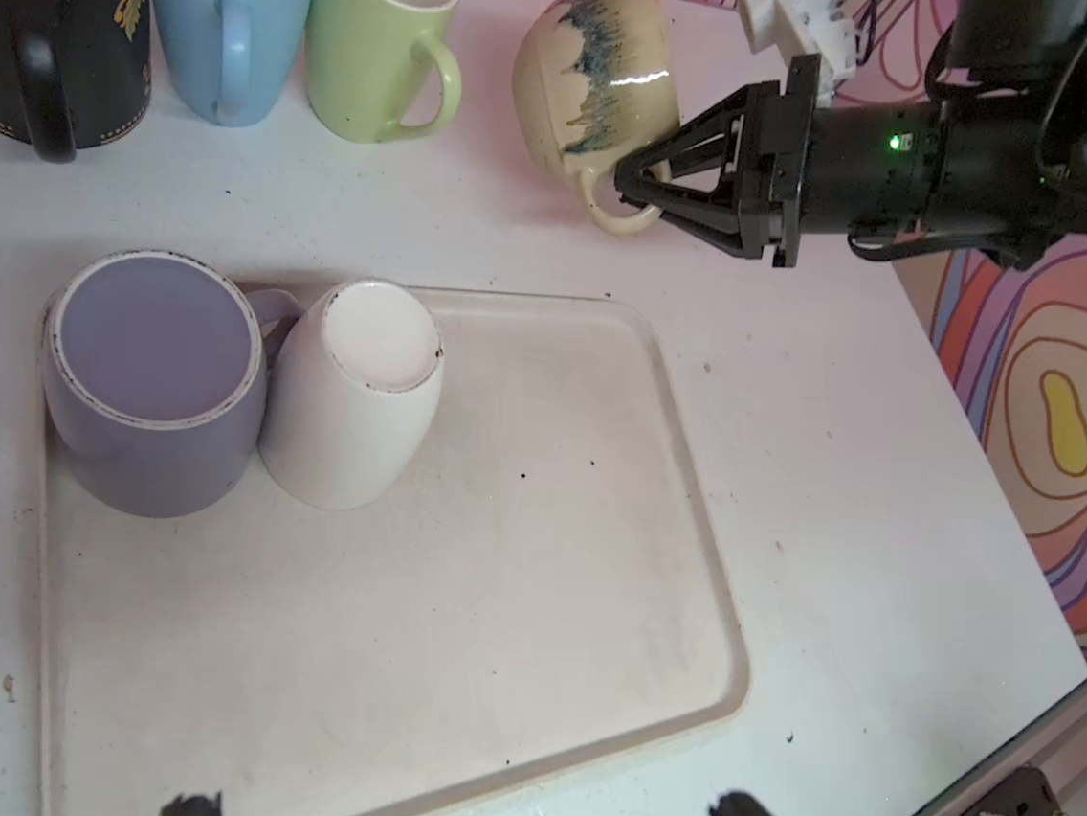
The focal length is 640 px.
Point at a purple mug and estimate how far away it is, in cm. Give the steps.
Position in the image: (159, 347)
Edge pixels: (108, 504), (191, 259)
Size in pixels = √((191 − 108)² + (504 − 259)²) = 259 px
Actual size ≈ 10.8 cm
Distance = focal length × actual size / size in pixels = 640 × 10.8 / 259 = 26.7 cm
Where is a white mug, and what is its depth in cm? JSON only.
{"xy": [357, 378], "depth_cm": 25.8}
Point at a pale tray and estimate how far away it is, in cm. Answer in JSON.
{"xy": [376, 662], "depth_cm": 32.6}
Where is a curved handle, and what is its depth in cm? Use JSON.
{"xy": [235, 19], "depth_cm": 30.4}
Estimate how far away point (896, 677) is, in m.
0.471
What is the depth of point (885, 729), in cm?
45.0
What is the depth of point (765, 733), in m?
0.409
